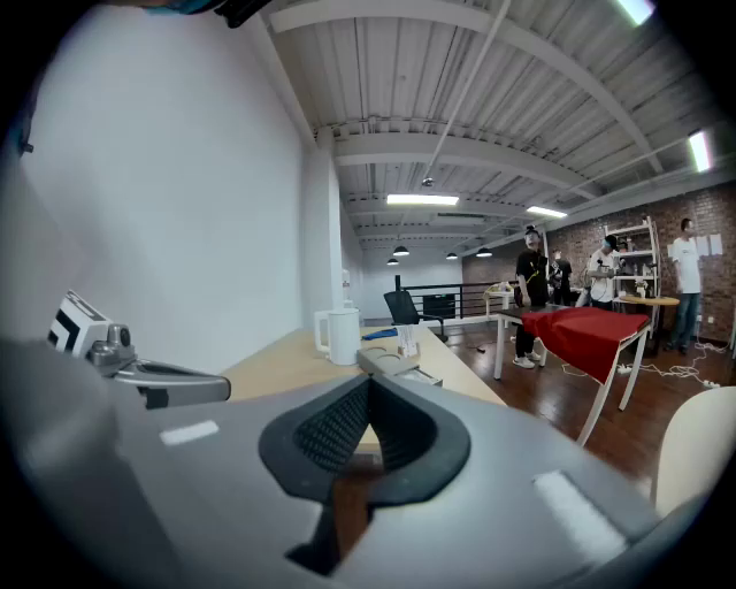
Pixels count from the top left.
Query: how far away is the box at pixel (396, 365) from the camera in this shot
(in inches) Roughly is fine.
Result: 21 in
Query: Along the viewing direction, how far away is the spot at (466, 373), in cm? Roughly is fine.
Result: 54 cm
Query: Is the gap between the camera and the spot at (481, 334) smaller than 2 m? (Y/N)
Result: N
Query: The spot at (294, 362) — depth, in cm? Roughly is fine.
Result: 69 cm
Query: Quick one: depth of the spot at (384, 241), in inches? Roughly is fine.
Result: 200 in
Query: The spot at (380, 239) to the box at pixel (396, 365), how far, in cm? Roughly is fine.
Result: 487 cm
